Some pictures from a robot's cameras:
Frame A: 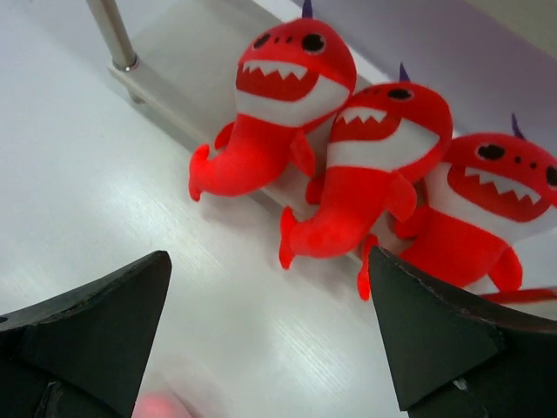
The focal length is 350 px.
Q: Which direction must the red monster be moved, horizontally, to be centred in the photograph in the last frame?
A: left
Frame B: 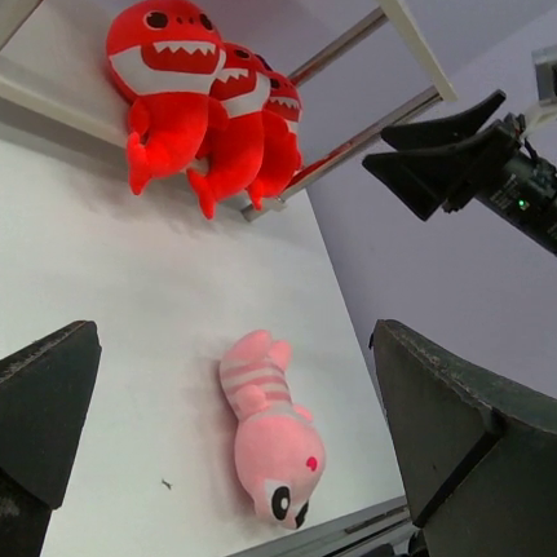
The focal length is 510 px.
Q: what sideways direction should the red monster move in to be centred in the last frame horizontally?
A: right
